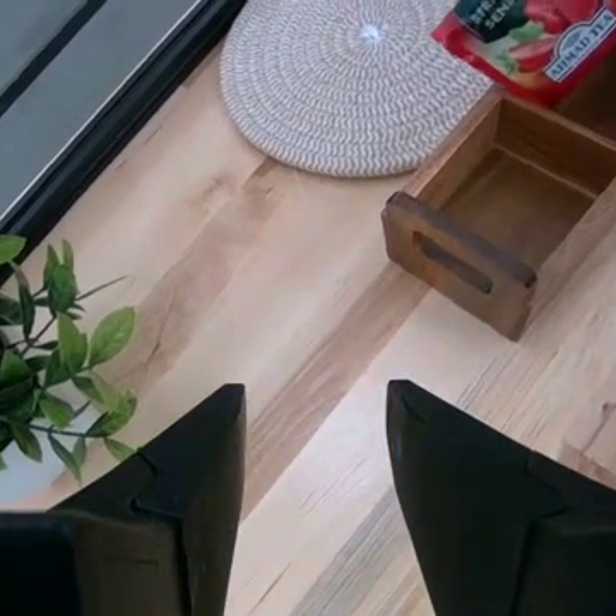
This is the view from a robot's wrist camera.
If the red strawberry tea packet @ (533, 41) were shoved to the right across the picture, would it head toward the edge or the middle?
Options: the edge | the middle
-> the edge
The red strawberry tea packet @ (533, 41) would end up on which side, right or left, if the picture were turned through 360°?
Options: left | right
-> right
